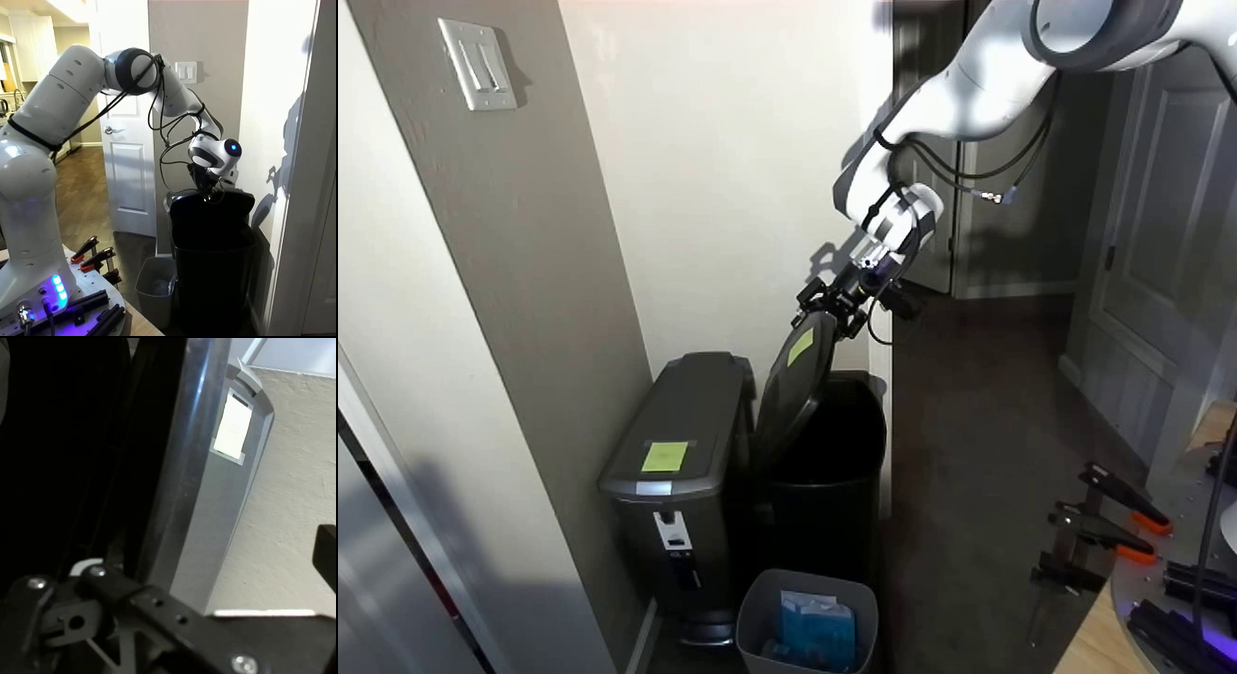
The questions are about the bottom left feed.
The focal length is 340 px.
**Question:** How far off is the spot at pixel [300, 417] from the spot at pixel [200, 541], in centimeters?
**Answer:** 29.9 centimeters

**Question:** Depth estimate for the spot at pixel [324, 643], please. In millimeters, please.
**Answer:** 87 millimeters

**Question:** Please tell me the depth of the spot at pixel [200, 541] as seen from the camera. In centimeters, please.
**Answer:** 51.1 centimeters

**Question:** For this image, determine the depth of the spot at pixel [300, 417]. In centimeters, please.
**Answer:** 61.3 centimeters

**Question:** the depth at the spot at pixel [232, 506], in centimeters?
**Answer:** 54.9 centimeters

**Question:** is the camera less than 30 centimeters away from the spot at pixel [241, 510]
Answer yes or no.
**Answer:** no

